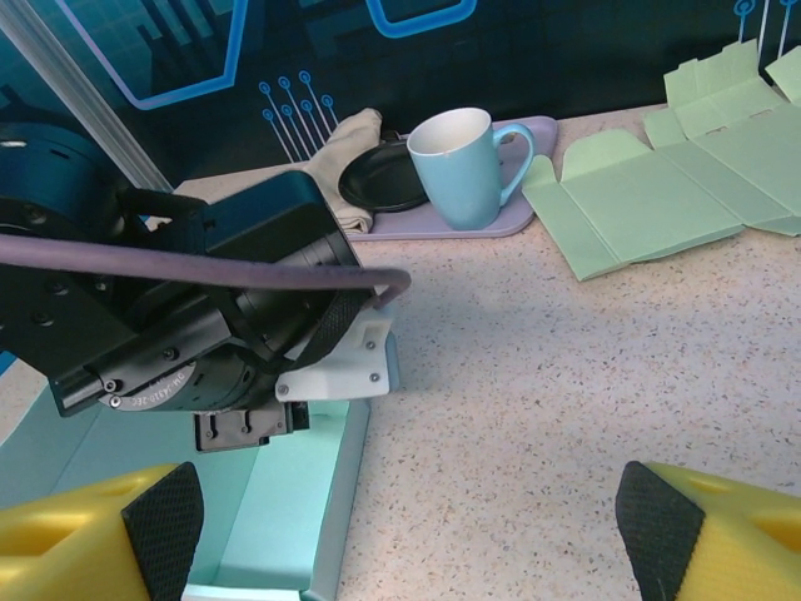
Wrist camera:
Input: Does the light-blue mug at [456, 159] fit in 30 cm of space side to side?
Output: yes
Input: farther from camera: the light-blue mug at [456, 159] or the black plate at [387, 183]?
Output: the black plate
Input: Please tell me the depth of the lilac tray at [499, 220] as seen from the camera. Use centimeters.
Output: roughly 51.1 cm
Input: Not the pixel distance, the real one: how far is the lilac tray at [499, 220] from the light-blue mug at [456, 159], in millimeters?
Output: roughly 96 mm
